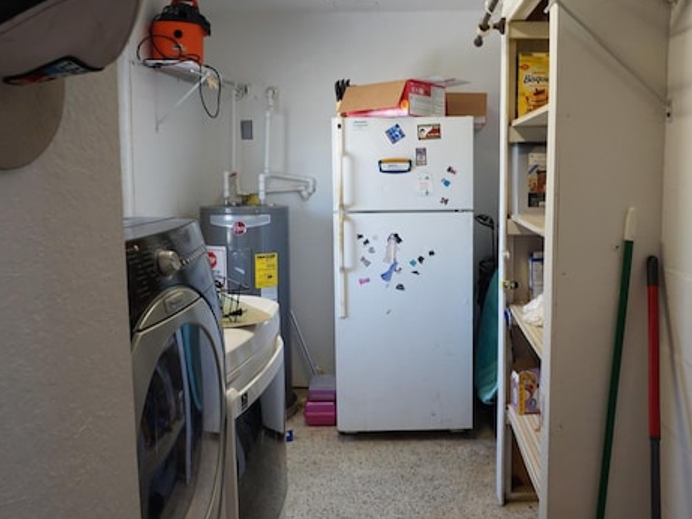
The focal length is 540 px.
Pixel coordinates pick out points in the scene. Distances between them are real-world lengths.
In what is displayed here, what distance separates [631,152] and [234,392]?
1.11 metres

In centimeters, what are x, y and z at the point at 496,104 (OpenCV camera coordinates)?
(91, -94, 314)

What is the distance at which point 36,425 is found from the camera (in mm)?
527

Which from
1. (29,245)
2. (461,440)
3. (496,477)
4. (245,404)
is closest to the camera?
(29,245)

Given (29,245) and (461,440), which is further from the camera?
(461,440)

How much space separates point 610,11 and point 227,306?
48.9 inches

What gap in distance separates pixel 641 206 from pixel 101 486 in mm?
1274

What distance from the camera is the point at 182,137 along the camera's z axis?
10.3 feet

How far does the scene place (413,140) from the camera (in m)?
2.64

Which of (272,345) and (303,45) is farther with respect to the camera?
(303,45)

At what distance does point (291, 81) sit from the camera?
3.28 meters

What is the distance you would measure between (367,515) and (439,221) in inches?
54.4

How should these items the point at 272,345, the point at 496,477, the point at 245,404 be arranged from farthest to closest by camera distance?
the point at 496,477 > the point at 272,345 > the point at 245,404

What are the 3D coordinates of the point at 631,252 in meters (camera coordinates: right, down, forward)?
(0.72, -0.02, 1.29)

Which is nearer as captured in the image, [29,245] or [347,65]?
[29,245]

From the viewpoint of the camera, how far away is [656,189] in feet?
4.21

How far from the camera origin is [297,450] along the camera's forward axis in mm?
2796

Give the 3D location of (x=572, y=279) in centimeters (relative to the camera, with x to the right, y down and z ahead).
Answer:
(58, 5, 133)

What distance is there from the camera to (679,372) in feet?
4.10

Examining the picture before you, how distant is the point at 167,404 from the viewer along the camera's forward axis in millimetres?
1001

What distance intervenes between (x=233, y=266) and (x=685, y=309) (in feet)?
7.38

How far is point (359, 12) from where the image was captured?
316 cm

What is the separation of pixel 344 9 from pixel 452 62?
71 centimetres
